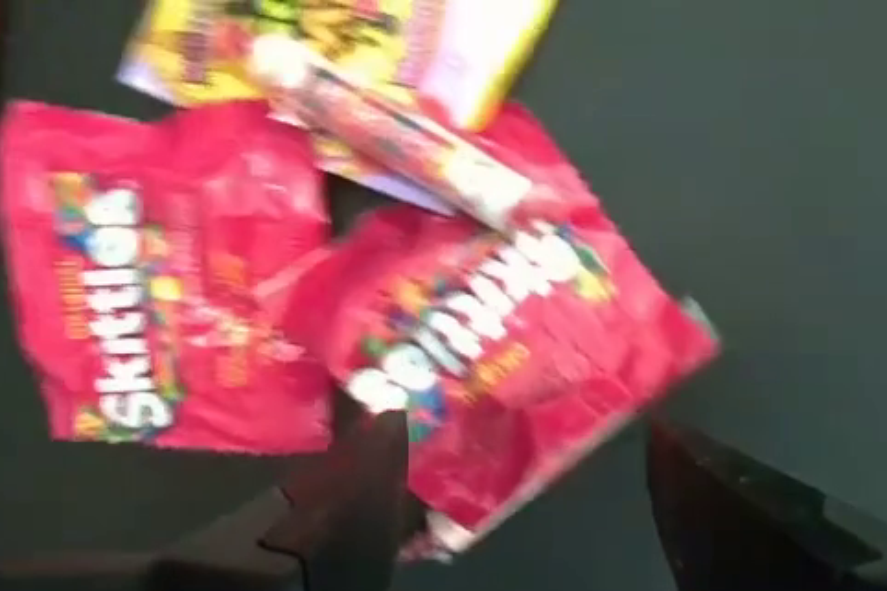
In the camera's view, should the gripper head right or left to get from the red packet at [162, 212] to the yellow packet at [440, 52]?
right
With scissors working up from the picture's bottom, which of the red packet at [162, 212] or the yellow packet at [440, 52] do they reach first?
the red packet
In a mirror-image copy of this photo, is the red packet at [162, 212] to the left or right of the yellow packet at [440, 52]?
right
